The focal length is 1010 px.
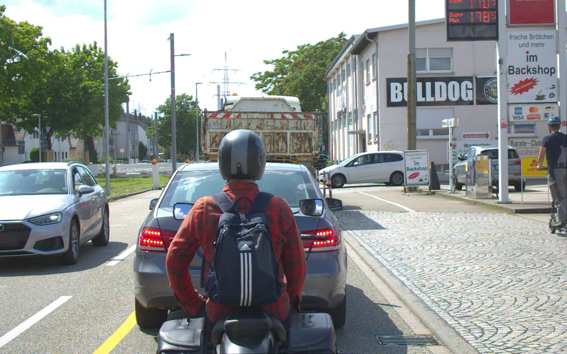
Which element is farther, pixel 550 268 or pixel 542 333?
pixel 550 268

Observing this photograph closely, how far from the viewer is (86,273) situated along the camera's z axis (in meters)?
13.2

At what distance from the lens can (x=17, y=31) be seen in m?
57.3

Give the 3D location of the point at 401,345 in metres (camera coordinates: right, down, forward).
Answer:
(1.01, 1.44, 8.53)

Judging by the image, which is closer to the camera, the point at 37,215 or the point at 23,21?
the point at 37,215

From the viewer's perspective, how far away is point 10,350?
808 cm

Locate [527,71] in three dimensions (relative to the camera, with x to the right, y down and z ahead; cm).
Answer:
(621, -255, 2554)

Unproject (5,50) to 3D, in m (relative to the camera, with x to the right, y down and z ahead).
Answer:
(-16.20, -7.18, 59.31)

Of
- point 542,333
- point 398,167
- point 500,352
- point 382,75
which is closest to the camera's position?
point 500,352

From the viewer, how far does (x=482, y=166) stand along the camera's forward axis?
3446 cm

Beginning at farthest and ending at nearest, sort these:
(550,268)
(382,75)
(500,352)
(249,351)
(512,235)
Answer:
(382,75) → (512,235) → (550,268) → (500,352) → (249,351)

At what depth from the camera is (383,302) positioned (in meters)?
10.8

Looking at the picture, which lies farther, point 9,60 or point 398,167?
point 9,60

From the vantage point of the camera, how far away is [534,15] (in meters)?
25.5

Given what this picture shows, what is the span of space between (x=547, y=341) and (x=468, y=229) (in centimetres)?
1116

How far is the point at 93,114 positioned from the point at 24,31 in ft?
61.7

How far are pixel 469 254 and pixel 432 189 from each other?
70.5 ft

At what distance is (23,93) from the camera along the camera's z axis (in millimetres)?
59950

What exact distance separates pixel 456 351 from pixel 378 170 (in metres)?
38.4

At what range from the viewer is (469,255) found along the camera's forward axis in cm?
1478

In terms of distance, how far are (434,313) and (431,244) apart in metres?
6.84

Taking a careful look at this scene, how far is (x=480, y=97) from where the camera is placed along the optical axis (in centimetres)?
4955

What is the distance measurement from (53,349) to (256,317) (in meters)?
3.98
